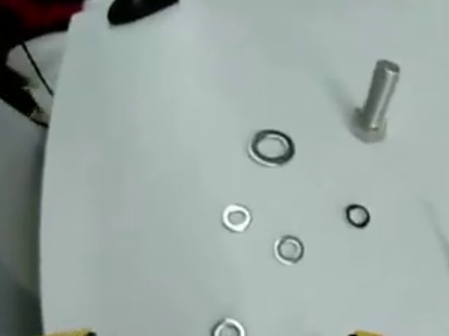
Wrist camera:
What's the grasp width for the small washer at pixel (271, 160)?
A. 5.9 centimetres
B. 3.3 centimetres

B.

